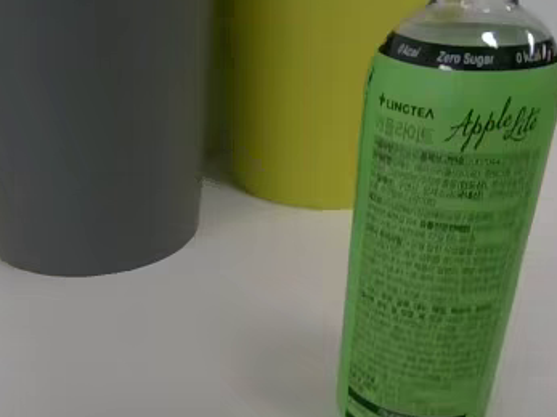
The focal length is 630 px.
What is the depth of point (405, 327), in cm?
23.2
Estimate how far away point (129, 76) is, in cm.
35.5
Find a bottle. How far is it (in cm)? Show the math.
Position in the image: (450, 210)
Opposite edges: (358, 148), (539, 190)
Span in the image = sqrt((539 - 358)^2 + (190 - 148)^2) = 186 px
True span ≈ 6.1 cm
Depth = focal length * true span / span in the image = 630 * 6.1 / 186 = 20.7 cm
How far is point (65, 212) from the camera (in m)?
0.394
